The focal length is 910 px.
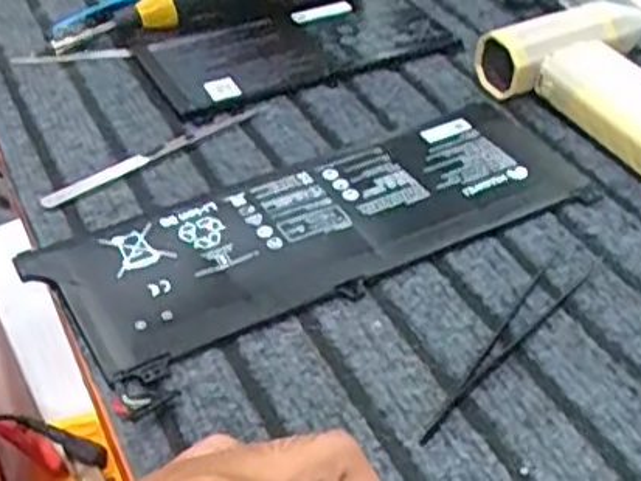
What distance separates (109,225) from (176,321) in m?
0.076

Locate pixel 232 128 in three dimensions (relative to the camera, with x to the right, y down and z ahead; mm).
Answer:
(-48, -62, 495)

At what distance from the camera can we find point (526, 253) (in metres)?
0.423

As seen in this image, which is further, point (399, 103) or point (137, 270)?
point (399, 103)

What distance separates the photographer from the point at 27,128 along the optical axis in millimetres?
492

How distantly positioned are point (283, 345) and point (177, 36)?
26.1 cm

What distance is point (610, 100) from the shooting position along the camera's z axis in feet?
1.576

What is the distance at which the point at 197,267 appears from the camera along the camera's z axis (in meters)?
0.403

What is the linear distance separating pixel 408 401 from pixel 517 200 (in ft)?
0.447

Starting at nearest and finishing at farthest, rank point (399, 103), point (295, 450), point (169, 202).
point (295, 450) → point (169, 202) → point (399, 103)

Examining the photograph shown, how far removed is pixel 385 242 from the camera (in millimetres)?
424

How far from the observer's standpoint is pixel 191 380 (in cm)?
36.0

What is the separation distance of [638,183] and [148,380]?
26.5 cm

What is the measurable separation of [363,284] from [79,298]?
124mm

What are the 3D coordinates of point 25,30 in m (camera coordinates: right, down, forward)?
(-0.189, -0.135, 0.579)

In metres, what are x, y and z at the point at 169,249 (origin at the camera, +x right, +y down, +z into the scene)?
(-0.069, 0.004, 0.412)

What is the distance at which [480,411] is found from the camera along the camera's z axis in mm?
353

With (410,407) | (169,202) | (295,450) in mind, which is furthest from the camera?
(169,202)

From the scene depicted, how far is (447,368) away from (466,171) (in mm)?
127

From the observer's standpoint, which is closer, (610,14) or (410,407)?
(410,407)

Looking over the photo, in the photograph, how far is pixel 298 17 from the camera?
0.574 metres

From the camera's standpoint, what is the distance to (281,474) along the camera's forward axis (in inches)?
10.94

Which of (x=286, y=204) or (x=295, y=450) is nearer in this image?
(x=295, y=450)
